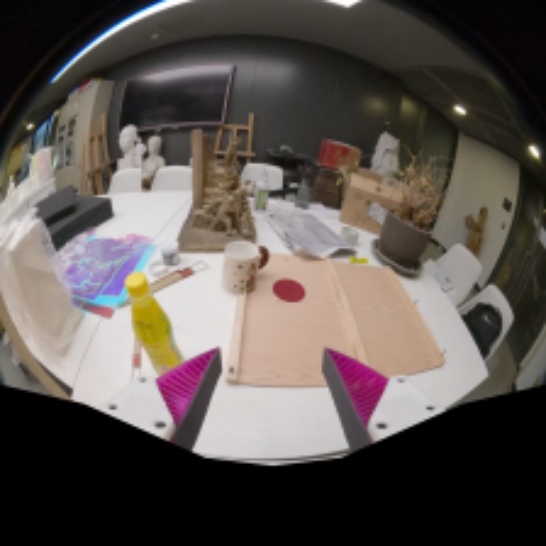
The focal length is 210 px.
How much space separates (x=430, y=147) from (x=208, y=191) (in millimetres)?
3720

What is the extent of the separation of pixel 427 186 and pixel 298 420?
93.4 centimetres

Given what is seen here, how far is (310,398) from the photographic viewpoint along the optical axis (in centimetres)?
34.6

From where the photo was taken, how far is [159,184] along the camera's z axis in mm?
1459

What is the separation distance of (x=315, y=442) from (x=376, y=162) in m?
2.667

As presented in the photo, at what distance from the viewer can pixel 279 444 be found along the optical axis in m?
0.265

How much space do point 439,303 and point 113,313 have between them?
108.4cm

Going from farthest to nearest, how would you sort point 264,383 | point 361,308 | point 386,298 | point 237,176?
1. point 237,176
2. point 386,298
3. point 361,308
4. point 264,383

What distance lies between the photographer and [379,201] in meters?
0.956

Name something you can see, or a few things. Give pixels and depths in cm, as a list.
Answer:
- colourful sheet (103, 271): 46.8 cm
- white mug (242, 264): 48.7 cm
- tan mat (330, 318): 52.4 cm
- small red disc (288, 291): 58.5 cm
- white table (257, 420): 30.0 cm
- yellow bottle (152, 325): 24.5 cm

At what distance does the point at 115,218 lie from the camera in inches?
32.10

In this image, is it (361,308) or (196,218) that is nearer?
(361,308)

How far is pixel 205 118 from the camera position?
1.888 metres

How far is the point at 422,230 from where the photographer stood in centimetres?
71.4

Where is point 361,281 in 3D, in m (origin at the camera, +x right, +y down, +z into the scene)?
(0.299, 0.031, 0.677)

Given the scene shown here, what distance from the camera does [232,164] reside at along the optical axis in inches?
32.48

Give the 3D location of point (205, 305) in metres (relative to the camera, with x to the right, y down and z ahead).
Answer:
(-0.164, 0.082, 0.496)

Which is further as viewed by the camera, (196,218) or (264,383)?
(196,218)
